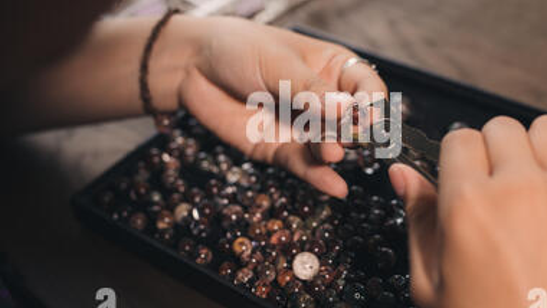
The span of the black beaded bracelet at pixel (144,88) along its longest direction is 62 mm.
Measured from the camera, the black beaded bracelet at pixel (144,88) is 404 mm away.
